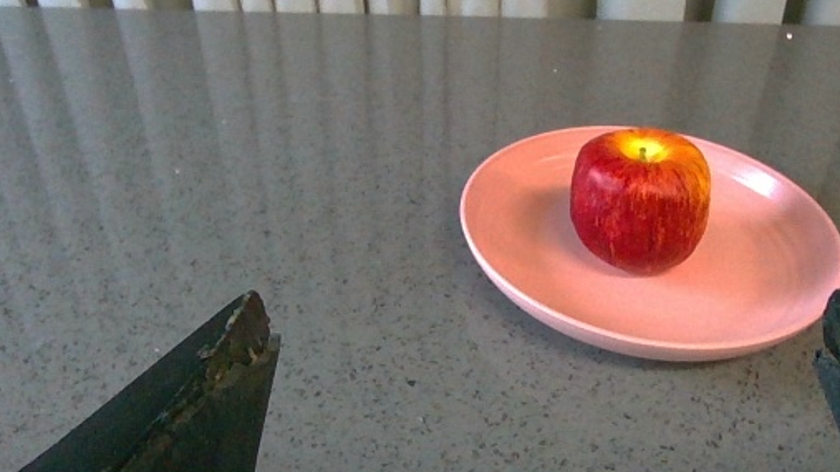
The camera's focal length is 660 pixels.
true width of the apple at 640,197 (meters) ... 0.066
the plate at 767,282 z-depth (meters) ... 0.332
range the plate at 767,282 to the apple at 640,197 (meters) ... 0.090
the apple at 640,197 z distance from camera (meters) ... 0.302
